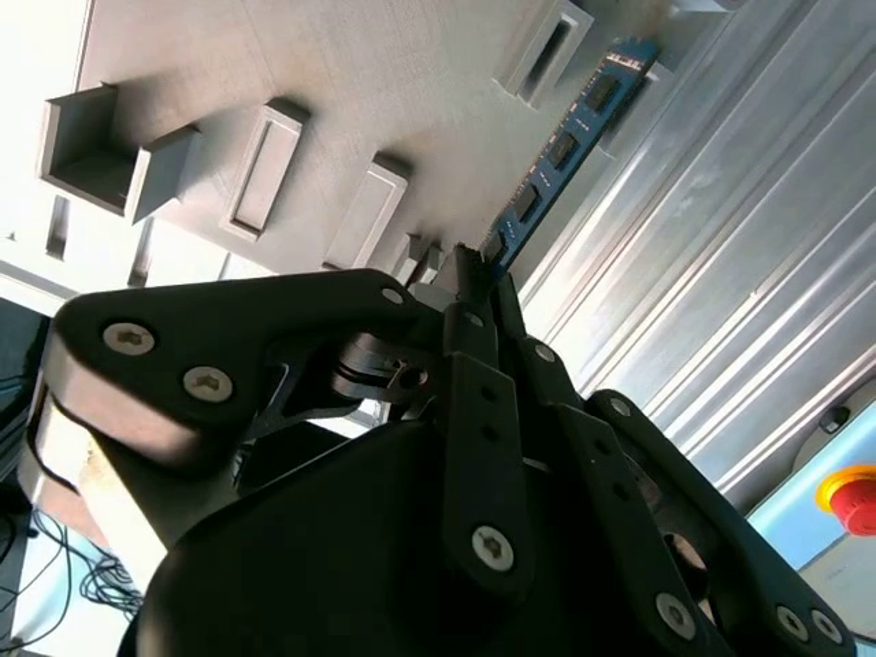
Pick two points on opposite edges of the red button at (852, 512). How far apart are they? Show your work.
True size ≈ 2.6 cm
Edge pixels: (852, 482), (852, 534)
Apparent size = 534 - 482 = 52 px
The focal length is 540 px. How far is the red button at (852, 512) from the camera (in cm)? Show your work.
Distance from the camera = focal length * true size / apparent size = 540 * 2.6 / 52 = 27.0 cm
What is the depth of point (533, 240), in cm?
25.1
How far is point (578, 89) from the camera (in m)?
0.22
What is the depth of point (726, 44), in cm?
21.2
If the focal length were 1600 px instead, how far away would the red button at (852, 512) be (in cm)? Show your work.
Distance from the camera = focal length * true size / apparent size = 1600 * 2.6 / 52 = 80.0 cm
